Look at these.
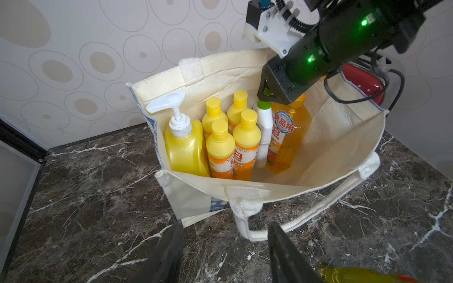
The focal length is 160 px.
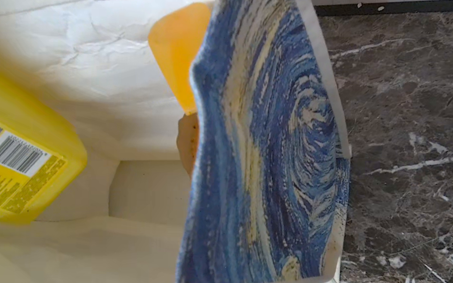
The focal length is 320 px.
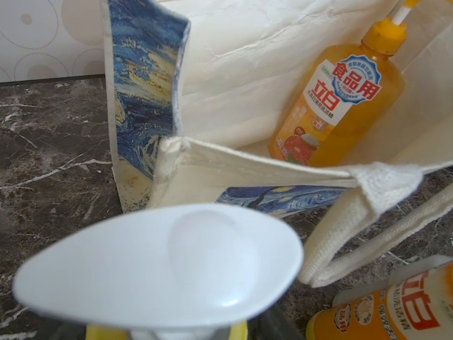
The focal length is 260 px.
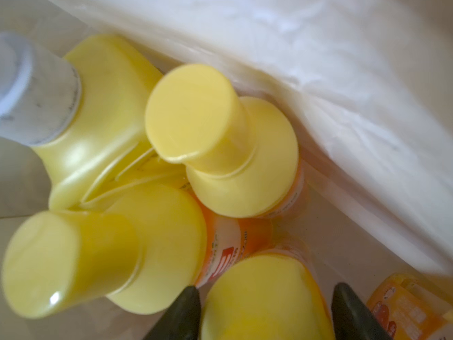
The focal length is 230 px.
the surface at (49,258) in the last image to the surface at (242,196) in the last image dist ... 6.1 cm.
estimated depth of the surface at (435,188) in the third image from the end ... 31.5 cm.
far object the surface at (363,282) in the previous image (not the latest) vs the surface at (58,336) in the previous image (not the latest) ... The surface at (363,282) in the previous image (not the latest).
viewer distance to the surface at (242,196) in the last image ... 9.4 cm.
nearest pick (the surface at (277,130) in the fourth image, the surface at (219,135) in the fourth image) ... The surface at (219,135) in the fourth image.
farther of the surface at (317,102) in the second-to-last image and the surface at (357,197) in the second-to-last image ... The surface at (317,102) in the second-to-last image.
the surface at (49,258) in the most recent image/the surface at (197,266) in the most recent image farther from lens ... The surface at (197,266) in the most recent image.
